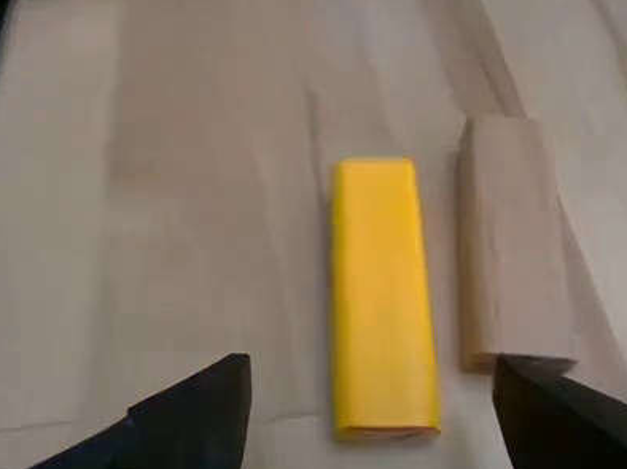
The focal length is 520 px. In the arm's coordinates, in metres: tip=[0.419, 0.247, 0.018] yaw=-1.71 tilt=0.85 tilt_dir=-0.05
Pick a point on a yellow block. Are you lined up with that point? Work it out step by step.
Yellow block: pixel (384, 318)
Where the gripper would land if lowered vertically: (379, 385)
Offset right in the picture ~ 0.002 m
Offset up in the picture ~ 0.016 m
Picture right, in the arm's axes = (cos(yaw), sin(yaw)) = (cos(-1.71), sin(-1.71)) = (-0.139, -0.990)
Picture up, in the arm's axes = (-sin(yaw), cos(yaw)) = (0.990, -0.139)
Move = offset right * picture right + offset up * picture up = 0.002 * (-0.139, -0.990) + 0.016 * (0.990, -0.139) = (0.016, -0.004) m
Target = tip + move = (0.419, 0.247) + (0.016, -0.004) = (0.435, 0.243) m
Distance to move = sqrt(0.016**2 + (-0.004)**2) = 0.016 m
Lined up (within 0.02 m)? 0.016 < 0.02, so yes
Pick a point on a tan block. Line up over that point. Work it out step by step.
Tan block: pixel (514, 242)
Where the gripper would land if lowered vertically: (379, 385)
Offset right in the picture ~ 0.036 m
Offset up in the picture ~ 0.037 m
Picture right, in the arm's axes = (cos(yaw), sin(yaw)) = (cos(-1.71), sin(-1.71)) = (-0.139, -0.990)
Picture up, in the arm's axes = (-sin(yaw), cos(yaw)) = (0.990, -0.139)
Move = offset right * picture right + offset up * picture up = 0.036 * (-0.139, -0.990) + 0.037 * (0.990, -0.139) = (0.032, -0.041) m
Target = tip + move = (0.419, 0.247) + (0.032, -0.041) = (0.451, 0.206) m
Distance to move = sqrt(0.032**2 + (-0.041)**2) = 0.052 m
Already lined up (within 0.02 m)? 0.052 >= 0.02, so no
